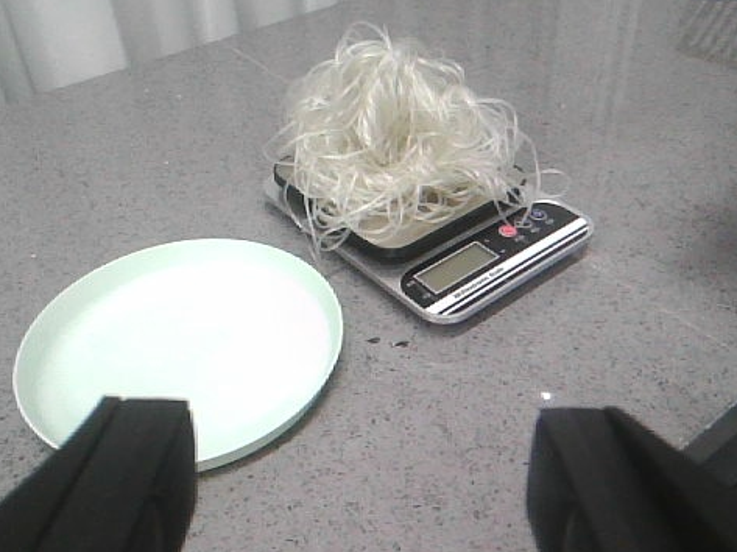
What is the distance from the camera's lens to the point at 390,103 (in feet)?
1.56

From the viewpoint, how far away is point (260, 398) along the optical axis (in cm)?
41.6

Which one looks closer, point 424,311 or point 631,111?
point 424,311

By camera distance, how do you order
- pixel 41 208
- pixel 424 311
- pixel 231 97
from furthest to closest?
pixel 231 97 → pixel 41 208 → pixel 424 311

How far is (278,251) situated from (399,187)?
0.09 meters

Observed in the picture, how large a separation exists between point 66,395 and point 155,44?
502 millimetres

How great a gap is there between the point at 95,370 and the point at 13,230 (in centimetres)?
18.6

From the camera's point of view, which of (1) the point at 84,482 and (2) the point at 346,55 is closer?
(1) the point at 84,482

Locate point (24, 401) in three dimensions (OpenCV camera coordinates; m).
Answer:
(-0.180, 0.066, 0.402)

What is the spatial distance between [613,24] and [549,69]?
0.446ft

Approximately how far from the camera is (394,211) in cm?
49.6

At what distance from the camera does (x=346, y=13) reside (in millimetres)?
877

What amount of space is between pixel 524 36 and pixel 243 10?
30.8cm

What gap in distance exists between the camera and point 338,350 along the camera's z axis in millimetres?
419

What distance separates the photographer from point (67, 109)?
2.349 ft

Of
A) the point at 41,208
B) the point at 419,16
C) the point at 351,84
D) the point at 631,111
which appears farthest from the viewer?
the point at 419,16

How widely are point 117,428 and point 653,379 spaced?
1.239 ft

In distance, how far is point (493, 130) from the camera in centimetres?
49.1

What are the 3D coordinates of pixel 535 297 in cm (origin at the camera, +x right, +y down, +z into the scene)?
(10.5, 1.3, 48.2)

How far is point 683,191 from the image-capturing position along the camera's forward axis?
1.861 feet

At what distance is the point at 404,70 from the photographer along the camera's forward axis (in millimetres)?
471

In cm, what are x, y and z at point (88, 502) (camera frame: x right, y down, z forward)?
(-3.2, 2.6, 8.7)

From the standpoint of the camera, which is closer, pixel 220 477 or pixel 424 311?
pixel 220 477
